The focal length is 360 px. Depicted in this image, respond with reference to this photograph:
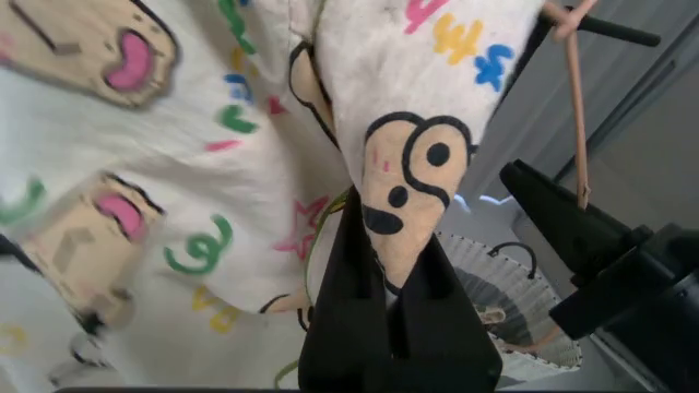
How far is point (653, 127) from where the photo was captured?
1.37m

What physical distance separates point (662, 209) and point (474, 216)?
0.76 m

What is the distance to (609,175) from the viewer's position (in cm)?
150.9

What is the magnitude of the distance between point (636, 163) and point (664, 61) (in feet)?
1.31

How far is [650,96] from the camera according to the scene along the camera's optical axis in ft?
4.56

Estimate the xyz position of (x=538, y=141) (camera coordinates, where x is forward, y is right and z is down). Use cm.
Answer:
(166.7, 90.6, -26.9)

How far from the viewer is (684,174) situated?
4.228 feet

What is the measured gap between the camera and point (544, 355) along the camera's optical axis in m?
1.03

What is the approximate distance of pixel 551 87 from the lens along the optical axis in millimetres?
1412

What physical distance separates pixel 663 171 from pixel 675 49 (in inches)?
18.30

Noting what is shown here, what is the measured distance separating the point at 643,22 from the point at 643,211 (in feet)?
2.32

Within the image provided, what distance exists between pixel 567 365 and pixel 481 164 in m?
0.99

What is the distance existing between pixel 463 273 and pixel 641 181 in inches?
34.90

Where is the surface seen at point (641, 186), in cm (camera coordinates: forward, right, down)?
(140.5, 117.8, -4.9)

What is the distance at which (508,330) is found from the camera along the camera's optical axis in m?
1.19

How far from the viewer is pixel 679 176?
1.30 meters

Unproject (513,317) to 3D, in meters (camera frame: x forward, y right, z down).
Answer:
(1.168, 0.552, 0.394)

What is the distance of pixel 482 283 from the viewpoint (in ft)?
3.97
